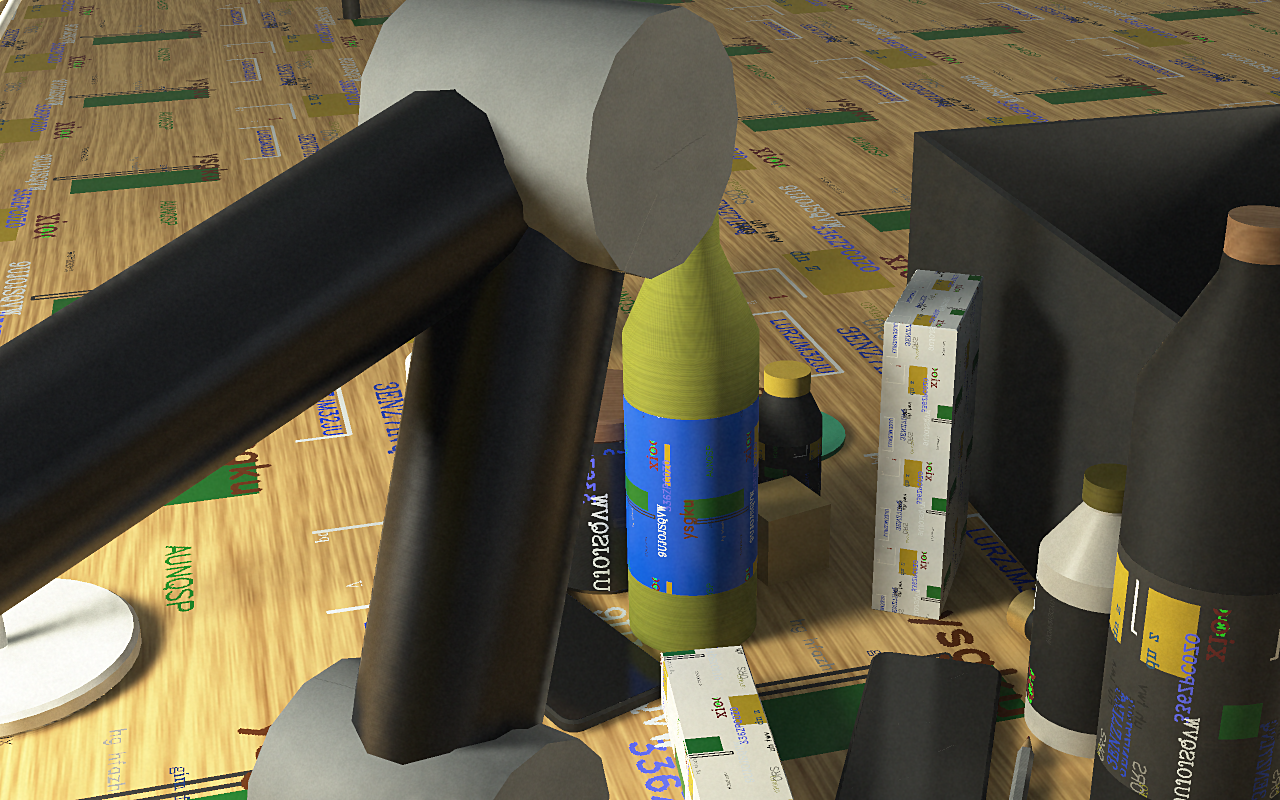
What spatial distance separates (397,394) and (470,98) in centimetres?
79.2

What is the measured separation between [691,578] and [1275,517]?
1.124 feet

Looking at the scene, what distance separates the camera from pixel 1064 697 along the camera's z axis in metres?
0.86

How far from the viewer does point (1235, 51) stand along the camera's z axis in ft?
7.63

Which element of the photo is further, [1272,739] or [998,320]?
[998,320]

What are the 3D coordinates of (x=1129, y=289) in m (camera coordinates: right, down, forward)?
(0.256, -0.058, 0.876)

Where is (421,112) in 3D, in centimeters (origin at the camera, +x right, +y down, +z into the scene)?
(-7.0, -9.2, 53.5)

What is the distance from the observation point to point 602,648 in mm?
959

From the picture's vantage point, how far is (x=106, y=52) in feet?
8.06

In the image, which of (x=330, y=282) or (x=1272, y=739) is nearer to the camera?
(x=330, y=282)

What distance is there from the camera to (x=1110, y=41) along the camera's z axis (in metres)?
2.40

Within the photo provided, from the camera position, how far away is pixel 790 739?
2.920 feet

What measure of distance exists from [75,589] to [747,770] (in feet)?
1.48

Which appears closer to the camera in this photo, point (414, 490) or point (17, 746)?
point (414, 490)

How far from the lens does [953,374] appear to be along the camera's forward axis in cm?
92.9

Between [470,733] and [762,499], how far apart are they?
49.5 centimetres

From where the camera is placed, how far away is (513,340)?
0.55 metres
